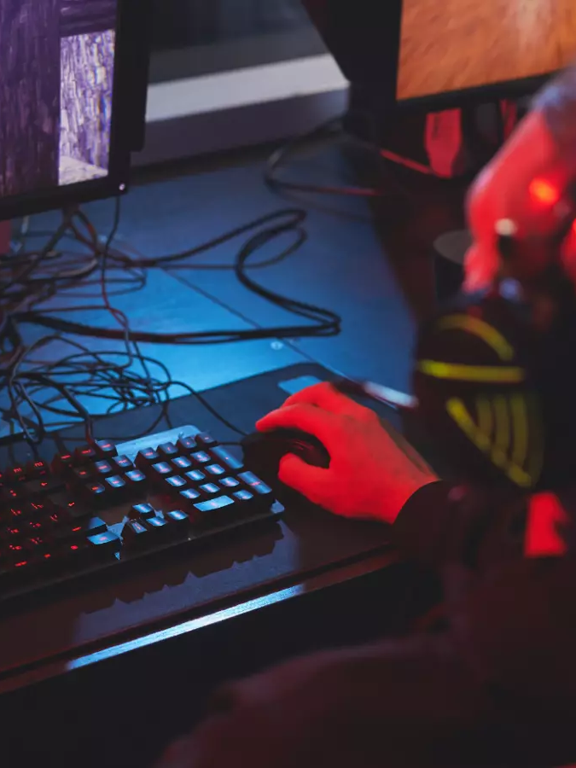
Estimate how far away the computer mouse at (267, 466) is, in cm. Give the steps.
Edges: (242, 460), (329, 460)
Real size ≈ 7.1 cm
Apparent size = 329 - 242 = 87 px
Focal length ≈ 1300 px
Depth = focal length × real size / apparent size = 1300 × 7.1 / 87 = 106.1 cm
